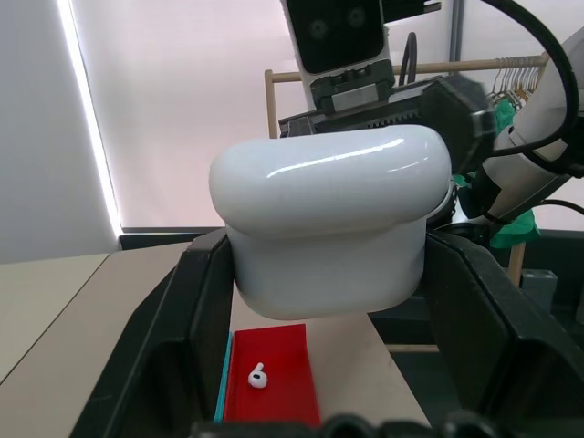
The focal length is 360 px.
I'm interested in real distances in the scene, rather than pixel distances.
the point at x=366, y=365 ↔ the point at x=486, y=116 distance: 0.29 metres
measured distance the point at x=282, y=282 to the point at x=514, y=160: 0.28 metres
the point at x=286, y=249 depth from viewpoint: 0.09 metres
